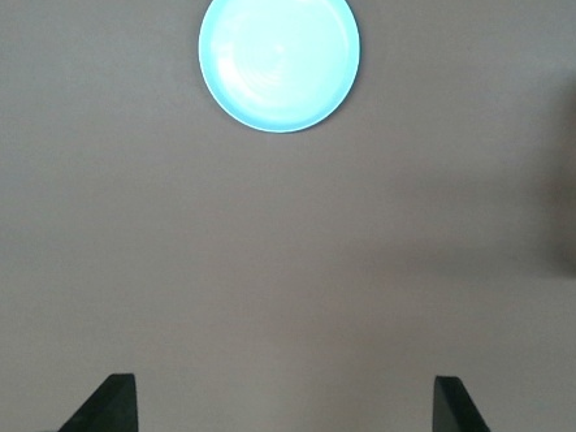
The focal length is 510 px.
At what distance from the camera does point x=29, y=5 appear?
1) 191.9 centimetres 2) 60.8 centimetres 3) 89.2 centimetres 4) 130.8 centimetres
2
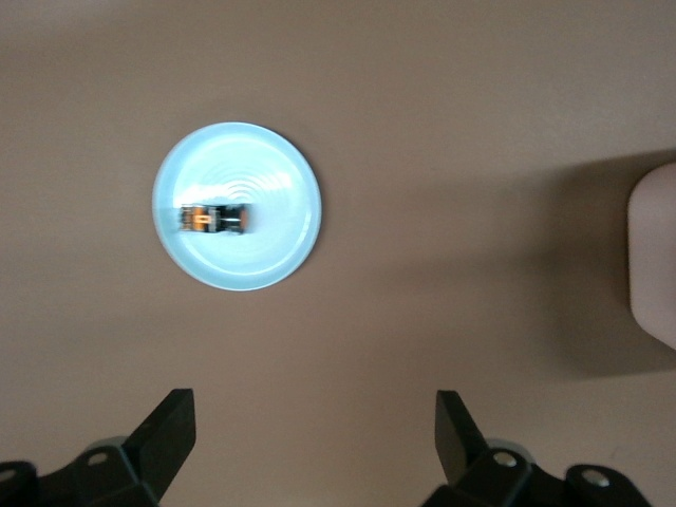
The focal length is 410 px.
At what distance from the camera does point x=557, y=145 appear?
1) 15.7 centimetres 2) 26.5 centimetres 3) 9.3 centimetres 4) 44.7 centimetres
4
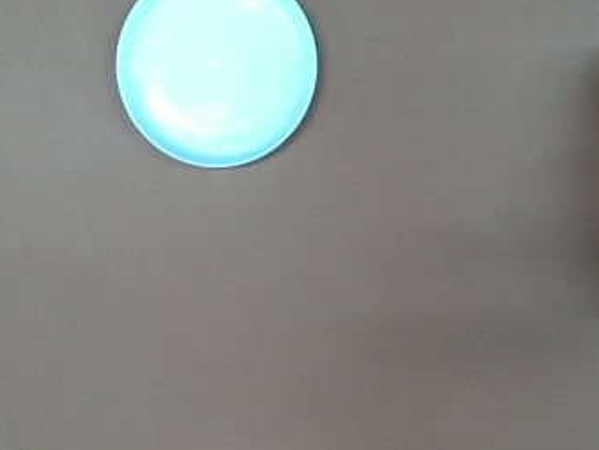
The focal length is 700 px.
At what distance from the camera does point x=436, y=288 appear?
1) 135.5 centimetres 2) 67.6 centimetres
2
